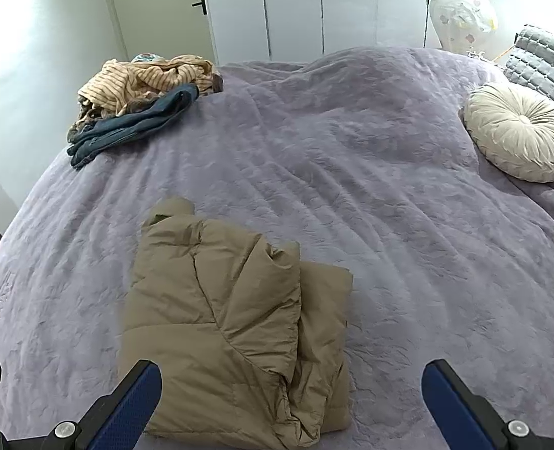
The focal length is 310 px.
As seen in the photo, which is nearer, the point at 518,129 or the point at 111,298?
the point at 111,298

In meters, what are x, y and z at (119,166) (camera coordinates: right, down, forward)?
(-0.436, -0.178, 0.781)

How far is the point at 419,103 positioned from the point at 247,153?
465mm

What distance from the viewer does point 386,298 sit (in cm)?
44.2

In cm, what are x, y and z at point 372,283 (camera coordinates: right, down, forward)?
(15.0, 9.0, 46.5)

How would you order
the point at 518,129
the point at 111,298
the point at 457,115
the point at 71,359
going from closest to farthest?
the point at 71,359 → the point at 111,298 → the point at 518,129 → the point at 457,115

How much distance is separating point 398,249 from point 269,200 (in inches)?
10.53

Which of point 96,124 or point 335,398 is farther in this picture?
point 96,124

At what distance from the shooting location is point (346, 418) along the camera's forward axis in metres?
0.307

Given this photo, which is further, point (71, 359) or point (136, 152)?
point (136, 152)

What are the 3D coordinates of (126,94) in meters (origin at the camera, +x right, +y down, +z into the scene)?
(-0.507, -0.461, 0.903)

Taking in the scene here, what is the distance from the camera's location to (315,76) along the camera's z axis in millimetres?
847

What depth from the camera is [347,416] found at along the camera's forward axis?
0.308 m

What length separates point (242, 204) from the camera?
619mm

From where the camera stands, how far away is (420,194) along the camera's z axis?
0.617m

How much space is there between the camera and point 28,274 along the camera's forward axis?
0.519 m

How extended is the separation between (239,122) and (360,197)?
1.406 ft

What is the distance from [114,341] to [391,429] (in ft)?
1.389

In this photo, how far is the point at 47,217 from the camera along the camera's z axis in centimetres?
65.1

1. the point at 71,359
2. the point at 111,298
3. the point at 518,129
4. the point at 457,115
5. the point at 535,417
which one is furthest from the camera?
the point at 457,115

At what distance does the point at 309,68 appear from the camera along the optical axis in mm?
905

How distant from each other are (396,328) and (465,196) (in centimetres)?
38.7

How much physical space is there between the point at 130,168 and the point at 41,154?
1256 millimetres
